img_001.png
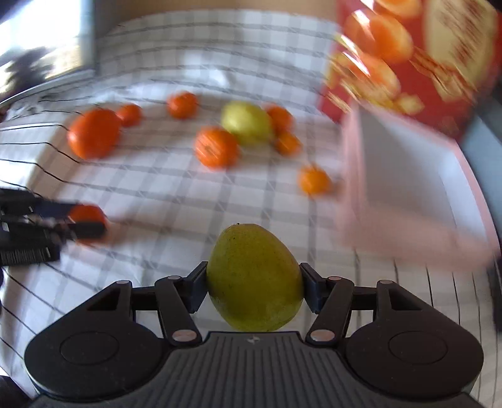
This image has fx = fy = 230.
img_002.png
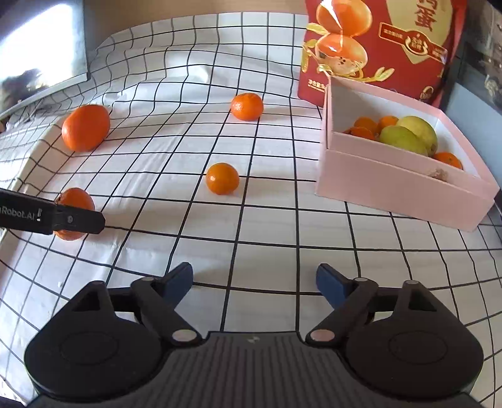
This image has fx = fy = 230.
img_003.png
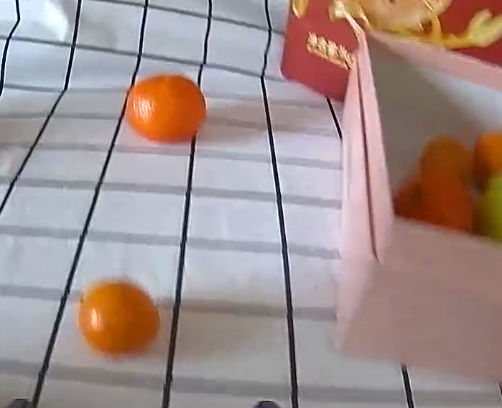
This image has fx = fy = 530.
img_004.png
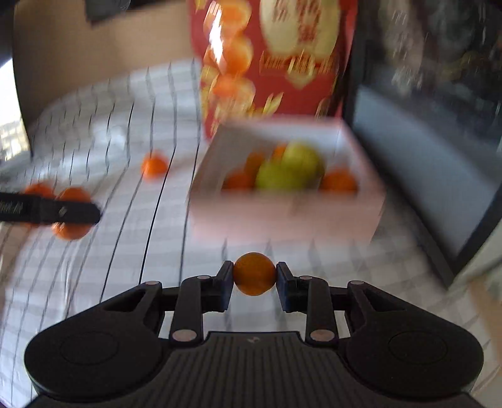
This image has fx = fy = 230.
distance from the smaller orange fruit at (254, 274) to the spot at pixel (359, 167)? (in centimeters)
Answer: 22.2
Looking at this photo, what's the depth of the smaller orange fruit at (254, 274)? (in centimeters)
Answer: 12.3
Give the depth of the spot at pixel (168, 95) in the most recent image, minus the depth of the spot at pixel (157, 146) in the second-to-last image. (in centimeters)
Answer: 10.7
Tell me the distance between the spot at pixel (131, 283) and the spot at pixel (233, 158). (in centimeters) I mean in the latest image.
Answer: 23.7
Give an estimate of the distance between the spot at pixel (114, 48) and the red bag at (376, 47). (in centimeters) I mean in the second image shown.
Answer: 50.9
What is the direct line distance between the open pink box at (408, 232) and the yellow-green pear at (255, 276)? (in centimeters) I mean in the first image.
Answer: 16.0
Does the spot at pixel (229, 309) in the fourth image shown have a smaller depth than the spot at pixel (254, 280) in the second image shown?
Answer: no
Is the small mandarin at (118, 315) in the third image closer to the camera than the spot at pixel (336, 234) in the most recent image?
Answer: yes
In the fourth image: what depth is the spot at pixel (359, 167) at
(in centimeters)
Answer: 27.4
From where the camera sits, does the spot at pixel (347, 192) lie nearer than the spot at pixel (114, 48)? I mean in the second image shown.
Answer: yes
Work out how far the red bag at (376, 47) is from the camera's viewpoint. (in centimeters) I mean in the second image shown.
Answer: 24.3
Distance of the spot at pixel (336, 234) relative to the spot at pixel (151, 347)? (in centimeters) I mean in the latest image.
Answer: 22.2
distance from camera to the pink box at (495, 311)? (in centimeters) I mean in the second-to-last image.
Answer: 18.1
